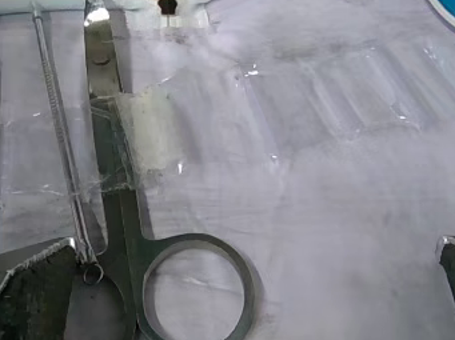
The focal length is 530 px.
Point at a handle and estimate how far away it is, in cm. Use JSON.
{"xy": [156, 251], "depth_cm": 10.7}
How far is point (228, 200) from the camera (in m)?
0.11
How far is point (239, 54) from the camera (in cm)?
15.0
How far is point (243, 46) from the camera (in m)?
0.15
